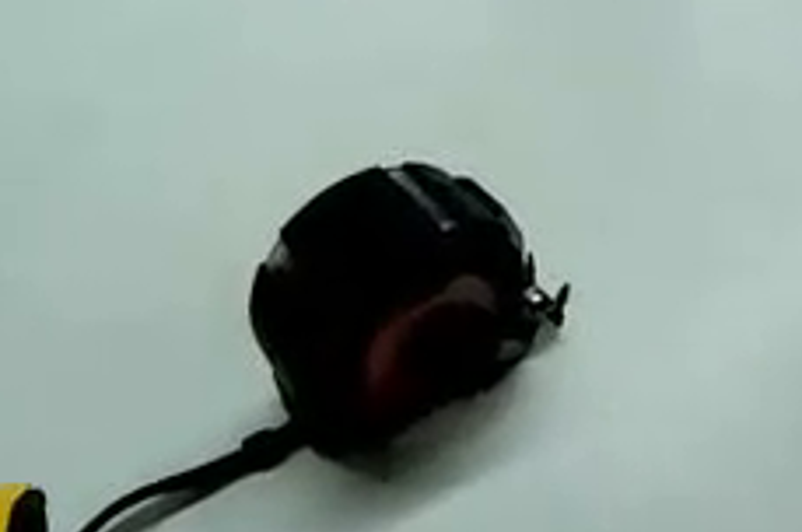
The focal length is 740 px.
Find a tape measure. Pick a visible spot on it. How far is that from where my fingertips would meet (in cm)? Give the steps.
Where the fingertips would meet: pixel (502, 506), depth: about 11.6 cm
Tape measure: pixel (393, 306), depth: about 19.3 cm
Ahead = object depth - fingertip depth = 19.3 - 11.6 = 7.7 cm
Right of the fingertips: about -2.7 cm
Down from the fingertips: about -1.9 cm
Straight-line distance = sqrt(ahead^2 + right^2 + down^2) = sqrt(7.7^2 + (-2.7)^2 + (-1.9)^2) = 8.4 cm
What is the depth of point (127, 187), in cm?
32.9
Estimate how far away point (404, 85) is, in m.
0.438
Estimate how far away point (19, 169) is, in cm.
32.7
